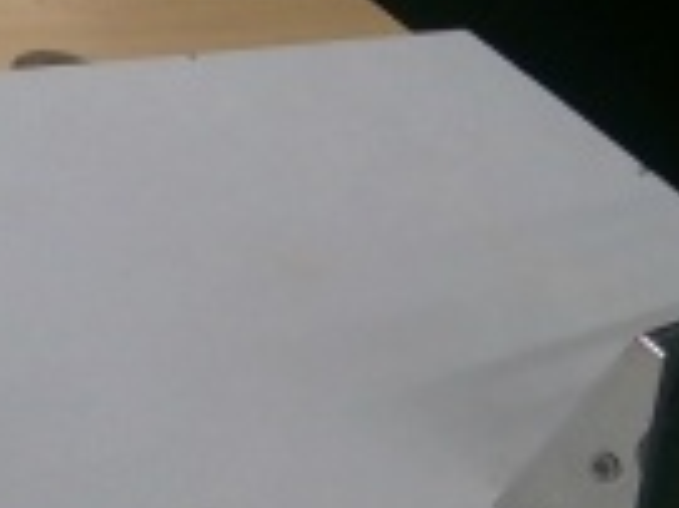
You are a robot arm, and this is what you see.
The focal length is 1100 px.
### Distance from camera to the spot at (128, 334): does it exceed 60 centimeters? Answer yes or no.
no

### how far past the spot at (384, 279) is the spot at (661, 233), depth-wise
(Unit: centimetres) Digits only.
11.7

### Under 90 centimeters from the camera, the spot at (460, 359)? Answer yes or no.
yes

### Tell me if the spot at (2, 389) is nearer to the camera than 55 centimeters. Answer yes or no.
yes

